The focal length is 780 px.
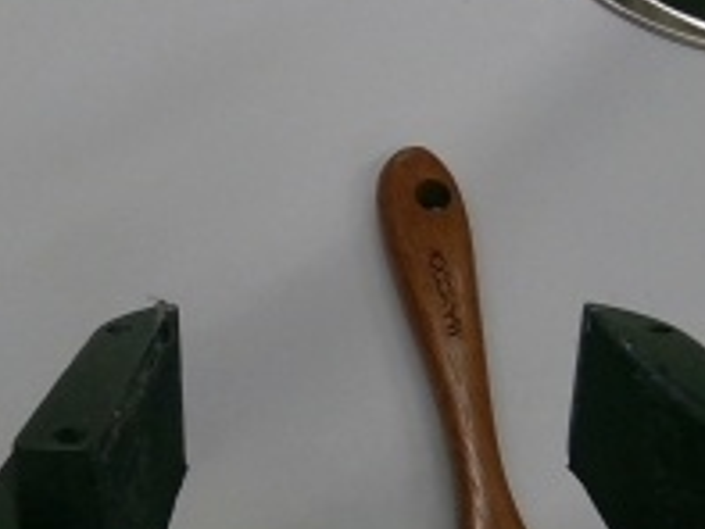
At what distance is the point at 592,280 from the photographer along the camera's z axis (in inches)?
8.40

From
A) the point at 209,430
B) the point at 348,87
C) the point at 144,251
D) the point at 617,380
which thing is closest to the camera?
the point at 617,380

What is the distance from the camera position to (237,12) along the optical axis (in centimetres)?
24.8

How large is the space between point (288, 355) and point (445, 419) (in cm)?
4.3

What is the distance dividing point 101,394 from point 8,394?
5.02 inches

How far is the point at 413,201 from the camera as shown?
205 millimetres

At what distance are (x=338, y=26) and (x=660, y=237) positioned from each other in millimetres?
114

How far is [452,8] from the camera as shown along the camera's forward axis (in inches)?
9.97

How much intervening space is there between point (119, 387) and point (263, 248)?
133mm

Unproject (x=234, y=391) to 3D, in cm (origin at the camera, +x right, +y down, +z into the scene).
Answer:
(-3.0, 3.2, 19.3)

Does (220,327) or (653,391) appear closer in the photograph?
(653,391)

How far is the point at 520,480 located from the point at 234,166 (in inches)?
4.53

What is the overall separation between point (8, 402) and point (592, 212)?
16.4 centimetres

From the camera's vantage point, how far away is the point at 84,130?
226 millimetres

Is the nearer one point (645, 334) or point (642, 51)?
point (645, 334)

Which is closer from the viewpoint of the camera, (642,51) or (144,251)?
(144,251)

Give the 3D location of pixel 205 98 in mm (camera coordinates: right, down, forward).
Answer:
(-44, -49, 233)

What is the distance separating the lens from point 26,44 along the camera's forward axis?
9.40 inches

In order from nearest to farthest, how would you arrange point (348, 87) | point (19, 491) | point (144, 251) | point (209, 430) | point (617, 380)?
1. point (19, 491)
2. point (617, 380)
3. point (209, 430)
4. point (144, 251)
5. point (348, 87)

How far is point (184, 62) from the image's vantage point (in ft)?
0.782

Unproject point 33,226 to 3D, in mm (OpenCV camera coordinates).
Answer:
(-88, -10, 210)

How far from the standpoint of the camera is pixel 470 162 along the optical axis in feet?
0.748

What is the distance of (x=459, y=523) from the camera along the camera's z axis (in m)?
0.179
